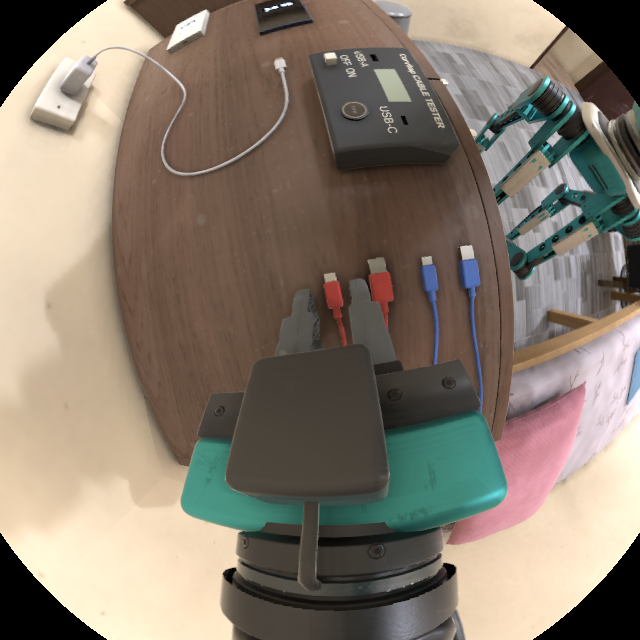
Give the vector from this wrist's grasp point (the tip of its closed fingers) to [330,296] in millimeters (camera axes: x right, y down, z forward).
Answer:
(-2, -5, 12)

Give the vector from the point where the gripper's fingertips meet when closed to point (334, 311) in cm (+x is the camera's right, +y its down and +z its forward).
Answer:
(0.2, 0.6, 1.5)

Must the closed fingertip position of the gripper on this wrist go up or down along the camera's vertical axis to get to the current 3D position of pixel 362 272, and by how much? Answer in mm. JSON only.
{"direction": "up", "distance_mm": 23}

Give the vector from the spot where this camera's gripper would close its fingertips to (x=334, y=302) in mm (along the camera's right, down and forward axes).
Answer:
(1, 0, 13)

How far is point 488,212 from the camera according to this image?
0.483 ft

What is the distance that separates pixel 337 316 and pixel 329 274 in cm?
3.2

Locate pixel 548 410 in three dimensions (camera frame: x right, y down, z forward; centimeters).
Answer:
(58.4, 23.1, 35.1)

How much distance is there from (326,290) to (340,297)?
0.038 ft

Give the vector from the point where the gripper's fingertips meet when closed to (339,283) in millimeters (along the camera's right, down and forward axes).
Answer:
(6, -15, 16)

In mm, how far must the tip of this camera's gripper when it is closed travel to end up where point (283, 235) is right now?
68

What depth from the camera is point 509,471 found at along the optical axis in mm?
337

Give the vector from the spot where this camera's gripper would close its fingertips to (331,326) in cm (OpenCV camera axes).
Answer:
(0.0, 1.8, 2.3)

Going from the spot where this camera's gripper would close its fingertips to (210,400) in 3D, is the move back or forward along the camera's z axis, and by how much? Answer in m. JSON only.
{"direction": "back", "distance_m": 0.078}

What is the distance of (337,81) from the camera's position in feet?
0.365

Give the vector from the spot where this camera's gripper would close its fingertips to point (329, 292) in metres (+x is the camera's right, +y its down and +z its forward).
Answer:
(-0.002, -0.008, 0.012)

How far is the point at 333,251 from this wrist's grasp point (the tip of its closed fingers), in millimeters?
41

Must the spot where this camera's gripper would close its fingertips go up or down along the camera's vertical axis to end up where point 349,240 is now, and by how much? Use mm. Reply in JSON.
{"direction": "up", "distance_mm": 47}

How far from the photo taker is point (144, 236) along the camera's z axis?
0.624ft

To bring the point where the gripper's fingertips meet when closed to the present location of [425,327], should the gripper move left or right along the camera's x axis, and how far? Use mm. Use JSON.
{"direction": "right", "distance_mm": 74}
